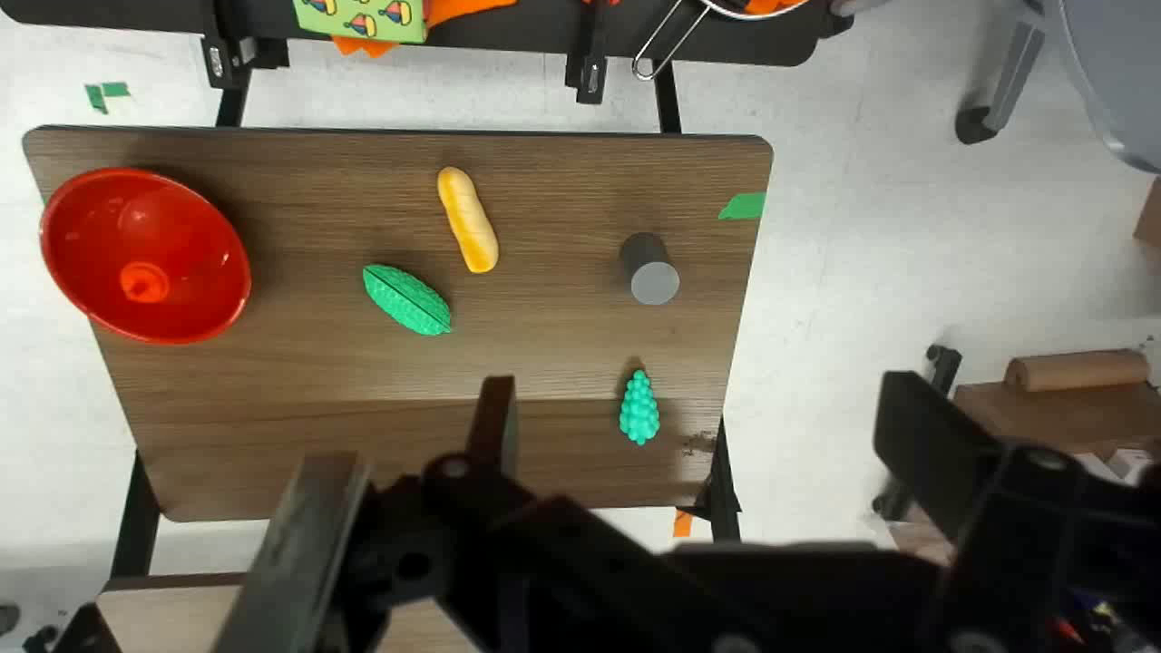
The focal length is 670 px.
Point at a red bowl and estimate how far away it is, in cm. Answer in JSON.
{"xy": [147, 261], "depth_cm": 52.2}
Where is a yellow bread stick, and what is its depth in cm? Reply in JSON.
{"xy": [469, 223], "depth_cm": 58.2}
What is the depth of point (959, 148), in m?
1.289
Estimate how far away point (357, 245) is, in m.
0.608
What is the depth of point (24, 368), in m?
1.398
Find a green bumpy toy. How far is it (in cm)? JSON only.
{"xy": [639, 404], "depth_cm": 68.8}
